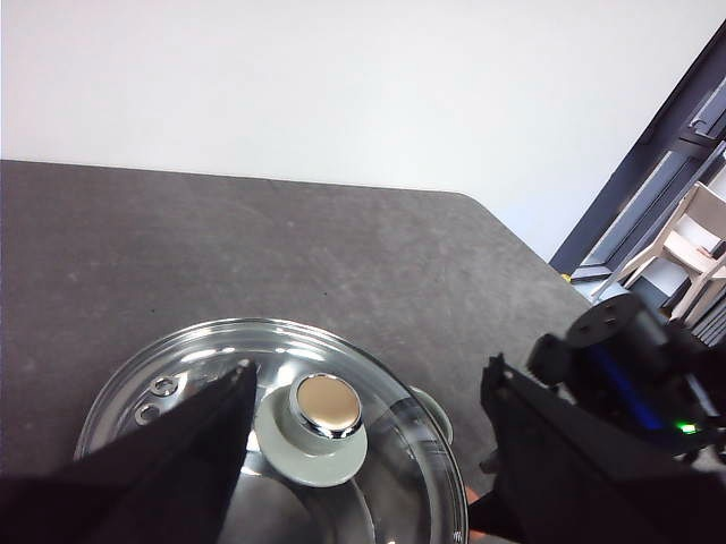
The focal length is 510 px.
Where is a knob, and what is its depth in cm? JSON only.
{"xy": [328, 405], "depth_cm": 29.2}
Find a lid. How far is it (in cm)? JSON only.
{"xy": [192, 374], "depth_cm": 36.7}
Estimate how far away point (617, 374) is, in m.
0.301
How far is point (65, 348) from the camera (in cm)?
46.7
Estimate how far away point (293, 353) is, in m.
0.413
